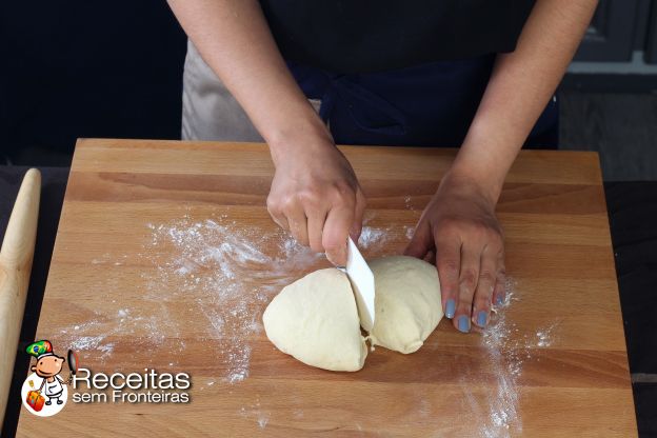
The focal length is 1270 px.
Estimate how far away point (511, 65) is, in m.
1.521
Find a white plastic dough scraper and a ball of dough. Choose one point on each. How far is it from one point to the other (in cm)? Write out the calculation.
White plastic dough scraper: at (360, 284), depth ~ 138.2 cm
Ball of dough: at (318, 322), depth ~ 139.3 cm
Difference across the image ~ 6.2 cm
Depth difference = 139.3 - 138.2 = 1.1 cm
Distance = sqrt(difference across the image**2 + depth difference**2) = sqrt(6.2**2 + 1.1**2) = 6.3 cm
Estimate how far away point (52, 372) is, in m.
1.384
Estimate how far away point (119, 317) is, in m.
1.432
